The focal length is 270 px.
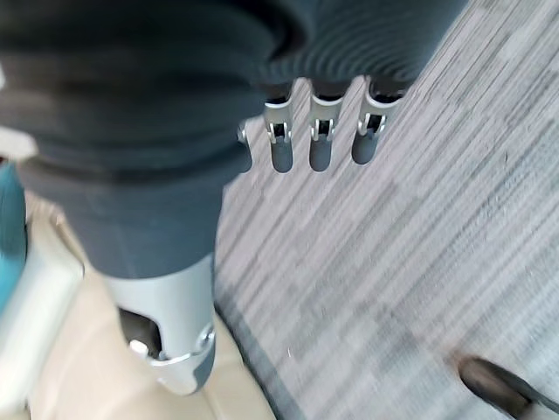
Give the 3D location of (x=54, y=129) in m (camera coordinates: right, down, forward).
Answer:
(-0.033, -0.015, 0.043)

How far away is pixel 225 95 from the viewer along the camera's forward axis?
0.049m

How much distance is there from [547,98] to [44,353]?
55.04 inches

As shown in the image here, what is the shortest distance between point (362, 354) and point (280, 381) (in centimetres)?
24.7

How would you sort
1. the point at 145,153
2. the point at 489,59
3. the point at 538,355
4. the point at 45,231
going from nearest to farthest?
the point at 145,153
the point at 538,355
the point at 489,59
the point at 45,231

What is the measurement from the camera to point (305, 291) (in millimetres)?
748

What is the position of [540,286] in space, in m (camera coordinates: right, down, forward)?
(0.473, 0.108, 0.476)

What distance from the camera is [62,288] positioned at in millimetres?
779

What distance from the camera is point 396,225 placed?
634mm

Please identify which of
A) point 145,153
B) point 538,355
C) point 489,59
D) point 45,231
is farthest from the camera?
point 45,231

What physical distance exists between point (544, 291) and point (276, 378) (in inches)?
24.04

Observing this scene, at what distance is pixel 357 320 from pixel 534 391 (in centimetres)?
30.9

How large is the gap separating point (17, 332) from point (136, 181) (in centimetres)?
108.4

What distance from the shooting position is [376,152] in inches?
27.49

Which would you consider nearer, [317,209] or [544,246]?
[544,246]

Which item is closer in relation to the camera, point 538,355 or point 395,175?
point 538,355

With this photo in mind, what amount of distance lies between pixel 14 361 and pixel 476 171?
4.334ft

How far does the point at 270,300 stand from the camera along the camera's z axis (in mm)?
815

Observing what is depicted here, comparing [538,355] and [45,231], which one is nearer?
[538,355]

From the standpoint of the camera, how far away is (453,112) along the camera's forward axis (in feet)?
1.993

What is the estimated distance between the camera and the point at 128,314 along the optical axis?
6.6 cm

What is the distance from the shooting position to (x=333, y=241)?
2.382 feet

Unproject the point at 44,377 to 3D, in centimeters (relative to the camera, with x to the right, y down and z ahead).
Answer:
(-66.9, 46.1, 82.5)
